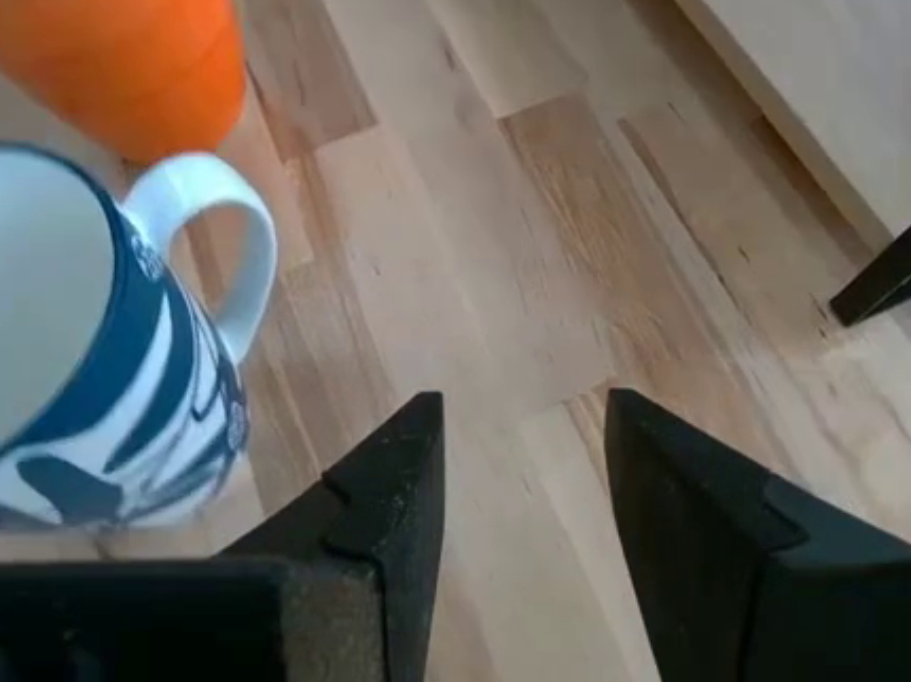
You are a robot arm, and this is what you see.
Which image half, right or left, should the arm drop a lid in so it shares a side with the handle?
left
After a 90-degree clockwise rotation of the image, is the patterned mug located at (x=9, y=386) positioned below or above the handle?
above
If the photo is rotated 90 degrees clockwise, which ends up farther right: the handle or the patterned mug located at (x=9, y=386)?
the handle
